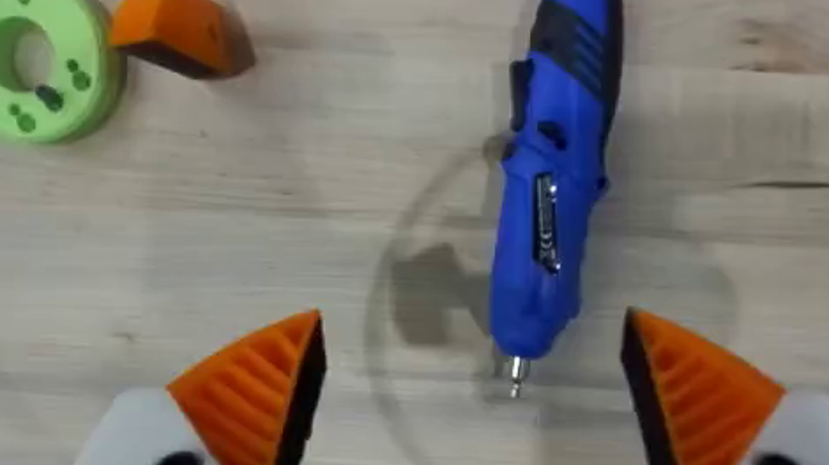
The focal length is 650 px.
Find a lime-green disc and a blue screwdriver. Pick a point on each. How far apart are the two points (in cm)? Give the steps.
Lime-green disc: pixel (50, 112), depth ≈ 34.0 cm
Blue screwdriver: pixel (568, 73), depth ≈ 31.1 cm
Gap across the image ≈ 26.8 cm
Depth gap = 34.0 − 31.1 = 2.9 cm
Straight-line distance = √(gap across the image² + depth gap²) = √(26.8² + 2.9²) = 27.0 cm
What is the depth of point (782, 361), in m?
0.367
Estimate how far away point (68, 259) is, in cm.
37.3
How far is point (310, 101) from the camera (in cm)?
35.4
